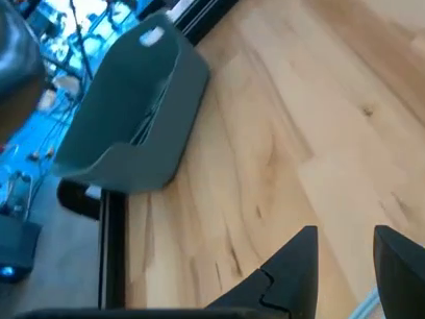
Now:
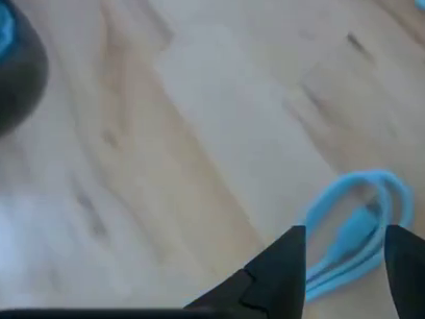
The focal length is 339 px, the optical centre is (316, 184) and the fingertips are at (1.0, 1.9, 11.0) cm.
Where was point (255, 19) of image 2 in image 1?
[368, 151]
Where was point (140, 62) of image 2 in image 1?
[289, 167]
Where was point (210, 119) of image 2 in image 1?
[330, 209]
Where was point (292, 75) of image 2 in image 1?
[387, 188]
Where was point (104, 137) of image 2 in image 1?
[255, 211]
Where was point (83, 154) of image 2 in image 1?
[238, 221]
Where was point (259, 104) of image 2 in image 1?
[364, 203]
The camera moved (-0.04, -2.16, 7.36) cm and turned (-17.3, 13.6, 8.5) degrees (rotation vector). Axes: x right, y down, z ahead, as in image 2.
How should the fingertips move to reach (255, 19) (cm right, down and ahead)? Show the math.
Same point in image 1: (368, 151)
Lens distortion: small
Corrected for the turn = (368, 151) rotated by (17.3, -13.6, -8.5) degrees = (274, 40)
Shift in y = 40 − 19 = 21 px
Pixels from centre = 40 − 184 = -144 px
Depth = (focal length × move down − pixels from centre × move ahead) ÷ shift = (339 × (-2.16) − (-144) × 7.36) ÷ 21 = (-732.24 − (-1059.84)) ÷ 21 = 327.6 ÷ 21 = 15.6 cm
Right of the camera = (x − centre x) × depth ÷ focal length = (255 − 316) × 15.6 ÷ 339 = -2.8 cm
Down from the camera = (y − centre y) × depth ÷ focal length = (19 − 184) × 15.6 ÷ 339 = -7.6 cm
Offset = (right, down, depth) − fingertips = (-2.8, -7.6, 15.6) − (1.0, 1.9, 11.0) = (-3.8, -9.5, 4.6) cm
Is that point where the fingertips would close? no
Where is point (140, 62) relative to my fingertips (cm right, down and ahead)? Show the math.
Same point in image 1: (289, 167)
Lens distortion: small
Corrected for the turn = (289, 167) rotated by (17.3, -13.6, -8.5) degrees = (189, 67)
Shift in x = 189 − 140 = 49 px
Pixels from centre = 189 − 316 = -127 px
Depth = (focal length × move right − pixels from centre × move ahead) ÷ shift = (339 × (-0.04) − (-127) × 7.36) ÷ 49 = (-13.56 − (-934.72)) ÷ 49 = 921.16 ÷ 49 = 18.8 cm
Right of the camera ≈ -9.9 cm
Down from the camera ≈ -6.9 cm
Offset = (right, down, depth) − fingertips = (-9.9, -6.9, 18.8) − (1.0, 1.9, 11.0) = (-10.9, -8.8, 7.8) cm
Is that point where the fingertips would close? no
